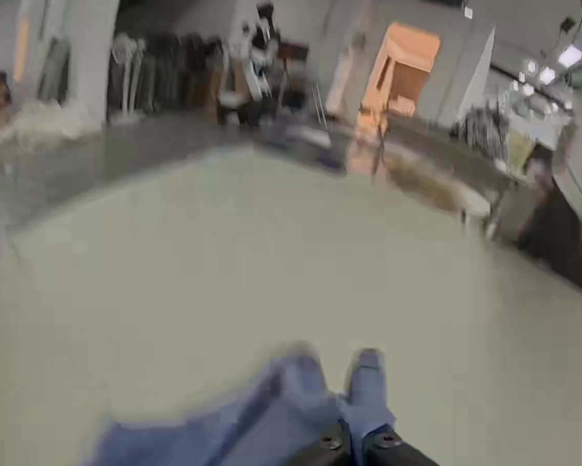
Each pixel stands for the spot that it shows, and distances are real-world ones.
- Euclidean point x=464, y=243–point x=347, y=107: 6.142 metres
- depth difference (point x=424, y=39 farther than point x=445, y=163): 3.640 metres
- measured depth of point x=174, y=266: 0.413 metres
- viewer distance to point x=289, y=220: 0.581 metres
- point x=464, y=243 vs point x=347, y=107 closest: Point x=464, y=243
- measured distance point x=486, y=388 to point x=424, y=39: 6.885 metres
